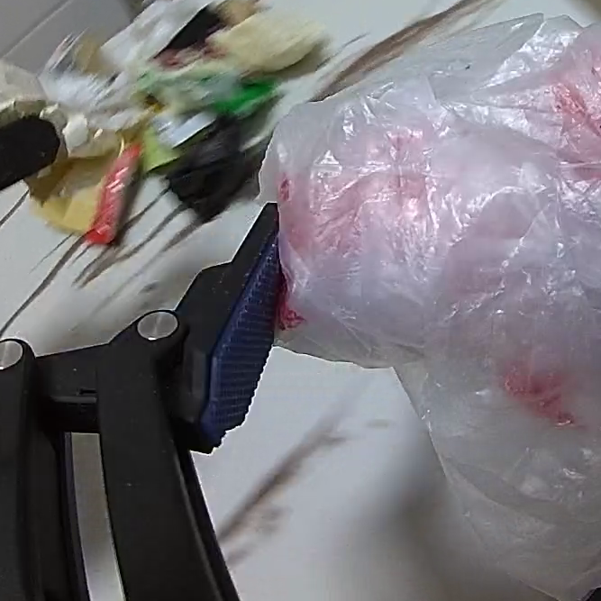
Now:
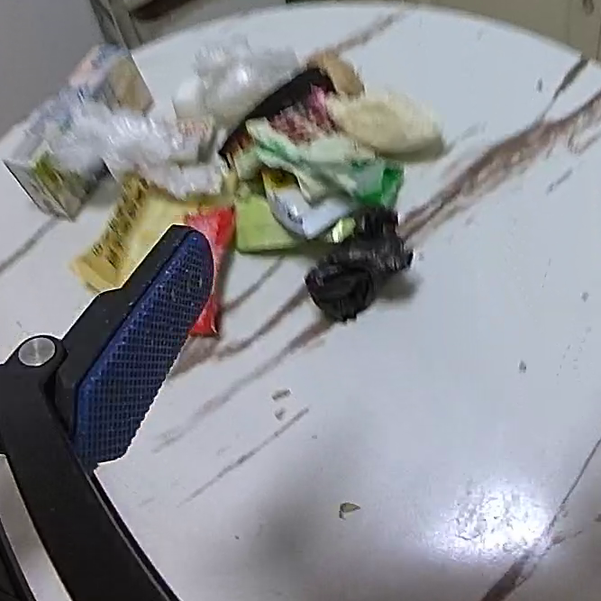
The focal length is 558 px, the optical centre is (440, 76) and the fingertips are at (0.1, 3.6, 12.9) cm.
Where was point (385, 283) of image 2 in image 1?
[243, 179]
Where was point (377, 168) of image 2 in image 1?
[229, 80]
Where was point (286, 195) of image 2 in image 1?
[163, 116]
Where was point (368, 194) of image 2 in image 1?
[217, 103]
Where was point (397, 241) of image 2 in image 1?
[235, 138]
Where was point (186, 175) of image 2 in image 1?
[113, 118]
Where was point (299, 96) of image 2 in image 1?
[202, 36]
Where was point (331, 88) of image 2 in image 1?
[220, 23]
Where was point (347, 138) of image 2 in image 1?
[228, 61]
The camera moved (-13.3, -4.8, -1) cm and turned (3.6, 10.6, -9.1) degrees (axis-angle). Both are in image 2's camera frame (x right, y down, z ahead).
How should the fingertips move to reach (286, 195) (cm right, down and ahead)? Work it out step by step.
In image 1: (163, 116)
Lens distortion: too large to triangulate
Depth by eye ≈ 25.9 cm
Right of the camera ≈ -7.5 cm
Down from the camera ≈ 5.8 cm
Offset = (right, down, depth) - fingertips = (-7.5, 5.8, 25.9) - (0.1, 3.6, 12.9) = (-7.6, 2.2, 13.0) cm
Between the fingers? no
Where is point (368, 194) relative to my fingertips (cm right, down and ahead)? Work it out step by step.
In image 1: (217, 103)
Lens distortion: large, but it has little effect on this depth
With the camera's turn undone = (217, 103) rotated by (-3.6, -10.6, 9.1) degrees = (81, 95)
Shift in x = 81 - 368 = -287 px
Pixels from centre = 81 - 440 = -359 px
Depth = (focal length · move right - pixels from centre · move ahead) / shift = (558 · (-13.3) - (-359) · (-1)) / (-287) = (-7421.4 - 359) / (-287) = -7780.4 / (-287) = 27.1 cm
Right of the camera = (x - centre x) · depth / focal length = (368 - 440) · 27.1 / 558 = -3.5 cm
Down from the camera = (y - centre y) · depth / focal length = (194 - 76) · 27.1 / 558 = 5.7 cm
Offset = (right, down, depth) - fingertips = (-3.5, 5.7, 27.1) - (0.1, 3.6, 12.9) = (-3.6, 2.1, 14.2) cm
Between the fingers? no
